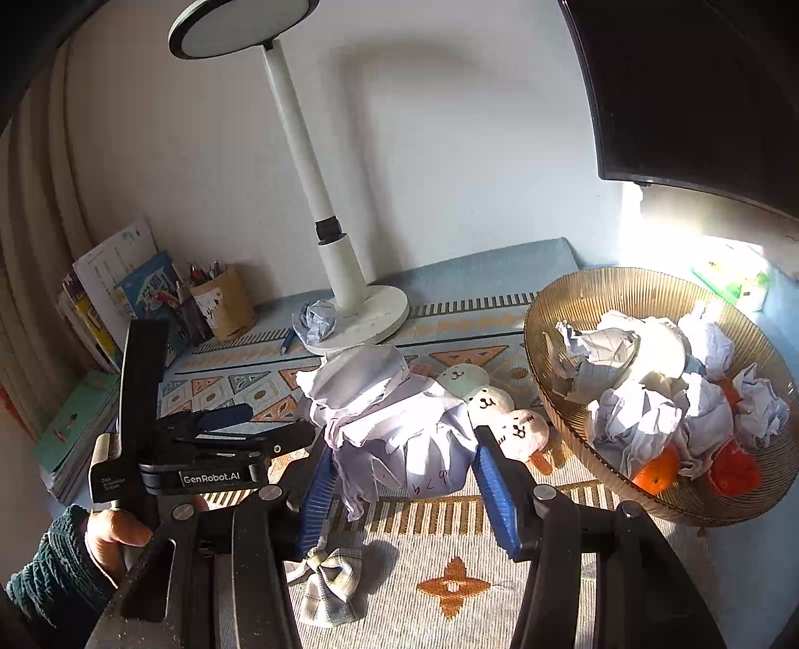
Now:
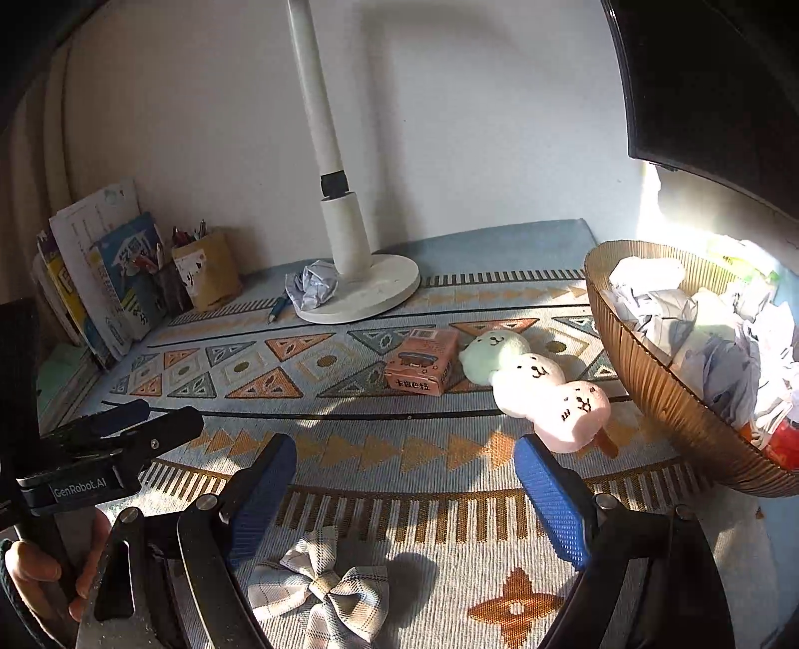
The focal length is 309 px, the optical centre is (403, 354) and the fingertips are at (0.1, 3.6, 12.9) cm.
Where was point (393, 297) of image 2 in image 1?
[384, 330]
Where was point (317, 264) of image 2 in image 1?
[318, 305]
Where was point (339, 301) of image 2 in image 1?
[338, 335]
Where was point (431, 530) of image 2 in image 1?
[396, 525]
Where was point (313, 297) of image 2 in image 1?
[316, 334]
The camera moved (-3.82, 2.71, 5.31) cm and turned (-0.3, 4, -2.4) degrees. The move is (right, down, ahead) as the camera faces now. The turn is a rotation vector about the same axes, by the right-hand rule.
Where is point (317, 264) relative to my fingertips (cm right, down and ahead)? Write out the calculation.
Same point in image 1: (318, 305)
Lens distortion: too large to triangulate
Estimated depth: about 31.2 cm
Right of the camera: about -9.2 cm
Down from the camera: about -9.7 cm
Offset = (right, down, depth) - fingertips = (-9.2, -9.7, 31.2) - (0.1, 3.6, 12.9) = (-9.3, -13.3, 18.3) cm
Is that point where the fingertips would close? no
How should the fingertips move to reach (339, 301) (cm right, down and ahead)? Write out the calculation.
Same point in image 1: (338, 335)
Lens distortion: small
Without the rotation = (338, 335) rotated by (0.3, -4, 2.4) degrees = (316, 330)
Disparity in y = 330 - 301 = 29 px
Pixels from centre = 330 - 354 = -24 px
Depth = (focal length * move down - pixels from centre * move ahead) / disparity = (309 * 2.71 - (-24) * 5.31) / 29 = (837.39 - (-127.44)) / 29 = 964.83 / 29 = 33.3 cm
Right of the camera: about -7.0 cm
Down from the camera: about -5.8 cm
Offset = (right, down, depth) - fingertips = (-7.0, -5.8, 33.3) - (0.1, 3.6, 12.9) = (-7.1, -9.4, 20.4) cm
Is that point where the fingertips would close? no
